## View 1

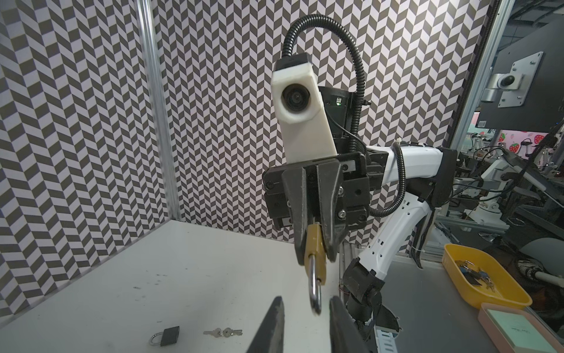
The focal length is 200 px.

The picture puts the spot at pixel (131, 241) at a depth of 690 mm.
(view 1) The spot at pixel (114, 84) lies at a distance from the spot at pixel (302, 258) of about 793 mm.
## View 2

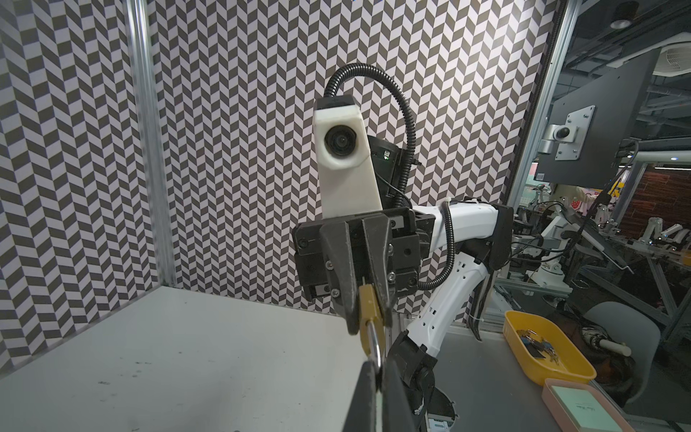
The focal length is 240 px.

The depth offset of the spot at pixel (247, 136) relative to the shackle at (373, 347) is 572 mm.
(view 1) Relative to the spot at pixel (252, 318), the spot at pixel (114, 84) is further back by 99 mm.
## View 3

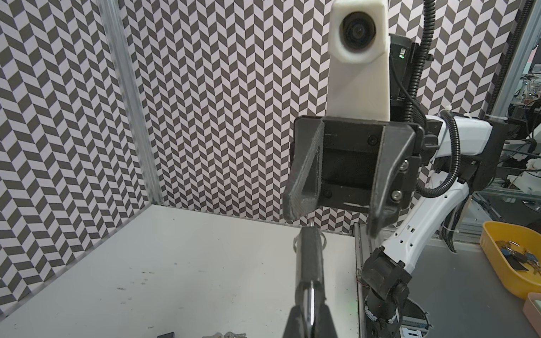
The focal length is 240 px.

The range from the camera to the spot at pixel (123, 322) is 502 mm.
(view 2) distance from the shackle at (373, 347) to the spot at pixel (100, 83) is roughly 844 mm
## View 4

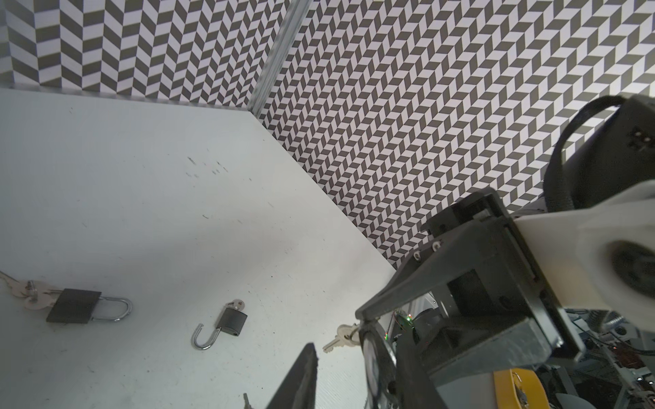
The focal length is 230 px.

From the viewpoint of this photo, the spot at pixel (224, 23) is 525 mm away.
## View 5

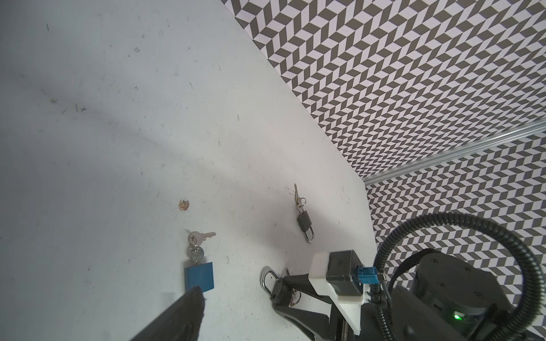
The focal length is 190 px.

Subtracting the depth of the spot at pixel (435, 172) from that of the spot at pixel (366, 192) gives 145 mm.
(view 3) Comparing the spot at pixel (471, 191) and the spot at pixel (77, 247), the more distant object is the spot at pixel (77, 247).
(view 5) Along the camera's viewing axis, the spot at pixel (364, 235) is 704 mm out.
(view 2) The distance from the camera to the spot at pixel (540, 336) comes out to 762 mm.
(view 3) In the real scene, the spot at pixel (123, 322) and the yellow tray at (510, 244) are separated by 1021 mm, point to point.
